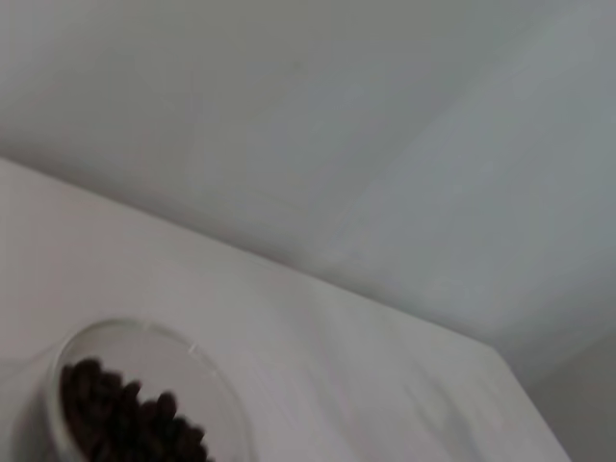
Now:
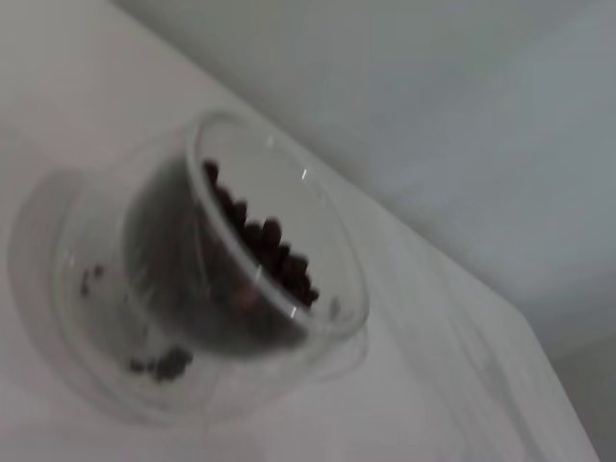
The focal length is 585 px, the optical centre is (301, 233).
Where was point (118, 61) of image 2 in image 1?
[28, 229]
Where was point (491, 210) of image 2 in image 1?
[436, 265]
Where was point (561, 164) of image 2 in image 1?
[492, 215]
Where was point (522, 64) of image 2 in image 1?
[428, 142]
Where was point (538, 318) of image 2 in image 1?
[510, 349]
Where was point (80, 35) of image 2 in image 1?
out of view
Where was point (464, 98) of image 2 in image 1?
[382, 179]
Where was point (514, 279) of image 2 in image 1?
[476, 320]
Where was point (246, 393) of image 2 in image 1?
out of view
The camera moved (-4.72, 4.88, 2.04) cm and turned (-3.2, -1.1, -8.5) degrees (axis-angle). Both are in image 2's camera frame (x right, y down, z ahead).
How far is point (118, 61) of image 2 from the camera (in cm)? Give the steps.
Match in image 1: (28, 229)
Lens distortion: small
Corrected for the turn = (28, 229) rotated by (3.2, 1.1, 8.5) degrees = (46, 157)
Parallax in y = 157 - 61 = 96 px
Pixels from centre = 157 - 233 = -76 px
Depth = (focal length · move down - pixels from centre · move ahead) / parallax = (585 · 4.88 - (-76) · 2.04) / 96 = (2854.8 - (-155.04)) / 96 = 3009.84 / 96 = 31.4 cm
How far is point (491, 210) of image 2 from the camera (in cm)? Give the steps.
Match in image 1: (436, 265)
Lens distortion: small
Corrected for the turn = (436, 265) rotated by (3.2, 1.1, 8.5) degrees = (444, 253)
Parallax in x = 444 - 491 = -47 px
Pixels from centre = 444 - 301 = 143 px
Depth = (focal length · move right - pixels from centre · move ahead) / parallax = (585 · (-4.72) - 143 · 2.04) / (-47) = (-2761.2 - 291.72) / (-47) = -3052.92 / (-47) = 65.0 cm
